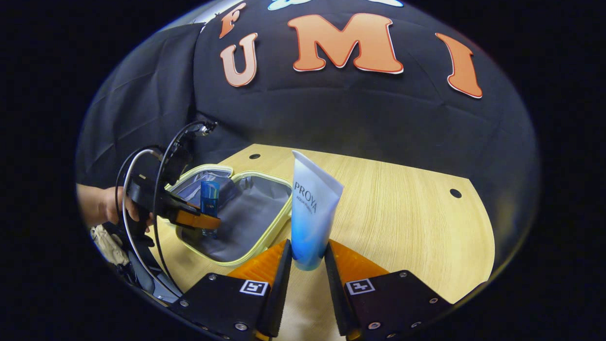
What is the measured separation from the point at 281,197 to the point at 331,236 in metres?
0.177

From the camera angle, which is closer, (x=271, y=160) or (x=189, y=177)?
(x=189, y=177)

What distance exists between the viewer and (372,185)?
0.443 m

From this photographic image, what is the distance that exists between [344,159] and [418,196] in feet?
1.046

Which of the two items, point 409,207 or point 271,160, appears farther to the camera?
point 271,160

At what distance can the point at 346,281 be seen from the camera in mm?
67

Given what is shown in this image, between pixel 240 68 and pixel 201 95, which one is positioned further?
pixel 201 95

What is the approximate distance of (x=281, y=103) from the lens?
0.567 meters

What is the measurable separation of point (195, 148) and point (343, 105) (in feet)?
3.264

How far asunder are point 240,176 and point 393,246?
1.458 feet

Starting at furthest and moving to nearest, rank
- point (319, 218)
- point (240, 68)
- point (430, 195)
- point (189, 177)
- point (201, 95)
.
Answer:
point (201, 95) → point (240, 68) → point (189, 177) → point (430, 195) → point (319, 218)

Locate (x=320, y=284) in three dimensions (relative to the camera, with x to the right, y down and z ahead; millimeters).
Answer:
(28, 223, 201)

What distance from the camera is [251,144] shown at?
2.655 ft

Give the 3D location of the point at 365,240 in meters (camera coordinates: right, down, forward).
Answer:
(0.131, 0.168, 0.284)

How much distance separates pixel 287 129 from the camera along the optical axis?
25.45 inches

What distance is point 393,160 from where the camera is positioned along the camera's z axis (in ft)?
1.701

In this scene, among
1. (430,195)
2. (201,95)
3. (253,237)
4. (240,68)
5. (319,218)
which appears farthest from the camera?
(201,95)

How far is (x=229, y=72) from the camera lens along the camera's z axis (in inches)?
21.64

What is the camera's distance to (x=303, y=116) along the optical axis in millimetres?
568

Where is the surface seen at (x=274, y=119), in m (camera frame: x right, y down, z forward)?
(-0.122, -0.249, 0.635)

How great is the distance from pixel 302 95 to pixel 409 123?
0.383 meters

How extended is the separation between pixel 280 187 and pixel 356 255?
32.2 centimetres

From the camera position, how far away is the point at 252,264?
0.296ft
